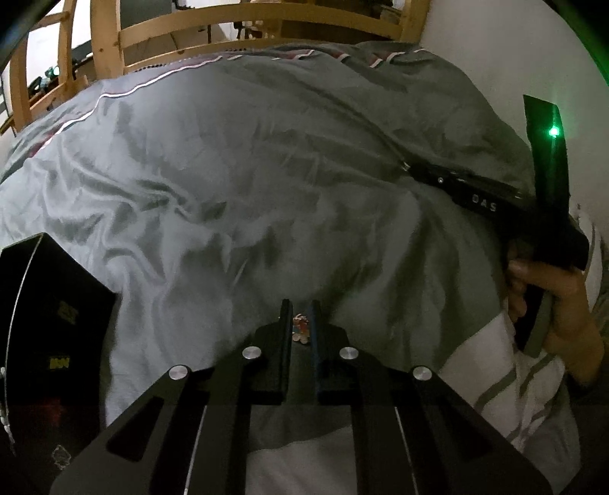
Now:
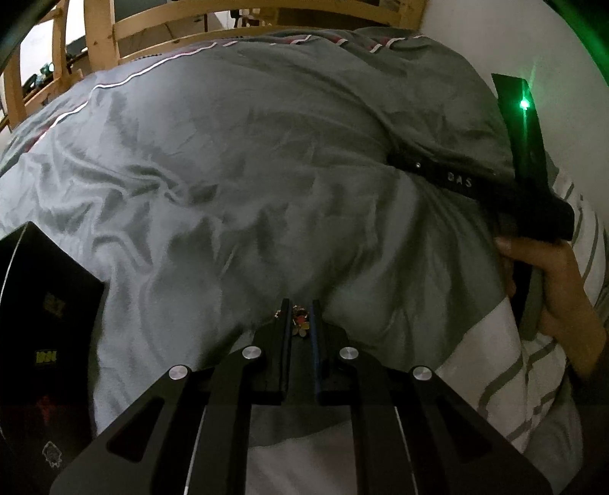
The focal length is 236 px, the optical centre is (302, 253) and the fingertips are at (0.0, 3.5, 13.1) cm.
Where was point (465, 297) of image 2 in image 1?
[461, 311]
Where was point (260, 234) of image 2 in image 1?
[268, 249]
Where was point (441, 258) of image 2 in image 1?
[439, 275]
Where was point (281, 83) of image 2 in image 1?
[285, 100]
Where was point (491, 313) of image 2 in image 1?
[487, 325]
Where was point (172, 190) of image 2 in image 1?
[183, 207]
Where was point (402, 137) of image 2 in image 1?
[409, 153]
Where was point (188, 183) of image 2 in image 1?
[198, 199]
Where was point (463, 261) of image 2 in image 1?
[463, 277]
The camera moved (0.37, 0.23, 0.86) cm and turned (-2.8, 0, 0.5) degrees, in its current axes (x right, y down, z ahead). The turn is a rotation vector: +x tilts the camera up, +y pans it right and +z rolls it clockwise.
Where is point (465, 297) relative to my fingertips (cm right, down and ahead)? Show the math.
Match in image 1: (461, 311)
Lens distortion: too large to triangulate
Depth by eye ≈ 13.3 cm
Right of the camera ≈ 11.4 cm
Down from the camera ≈ 3.0 cm
From the fingertips = (right, down, depth) − fingertips = (11.4, 3.0, 13.3) − (0.0, 3.5, 13.1) = (11.4, -0.5, 0.2) cm
Between the fingers? no
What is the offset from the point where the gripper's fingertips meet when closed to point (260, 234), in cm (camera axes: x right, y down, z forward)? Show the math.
Match in image 1: (268, 249)
Lens distortion: small
With the camera's turn undone = (268, 249) rotated by (2.8, 0, -0.5) degrees = (268, 238)
Shift in x = 268 − 260 = 8 px, too small to triangulate
Depth by eye ≈ 14.1 cm
Right of the camera = (x − centre x) × depth ÷ focal length = (260 − 302) × 14.1 ÷ 236 = -2.5 cm
Down from the camera = (y − centre y) × depth ÷ focal length = (234 − 253) × 14.1 ÷ 236 = -1.1 cm
From the fingertips = (right, down, depth) − fingertips = (-2.5, -1.1, 14.1) − (0.0, 3.5, 13.1) = (-2.5, -4.6, 1.0) cm
Between the fingers? no
